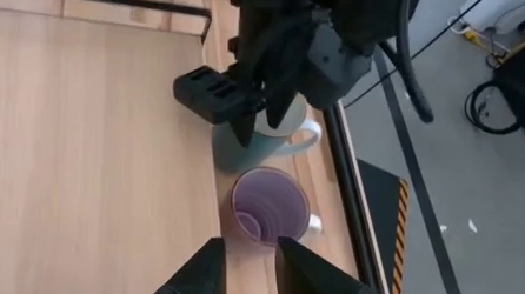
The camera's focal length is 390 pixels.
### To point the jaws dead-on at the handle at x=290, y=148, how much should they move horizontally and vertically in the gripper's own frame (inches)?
2.9 inches to the right and 2.6 inches down

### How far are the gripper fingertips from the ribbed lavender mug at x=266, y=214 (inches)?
~14.0 inches

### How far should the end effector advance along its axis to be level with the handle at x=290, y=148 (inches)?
~13.9 inches

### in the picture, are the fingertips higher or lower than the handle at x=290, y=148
lower

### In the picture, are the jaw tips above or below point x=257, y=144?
below

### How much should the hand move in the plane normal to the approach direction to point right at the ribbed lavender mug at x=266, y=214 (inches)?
1.8 inches to the right and 5.5 inches down

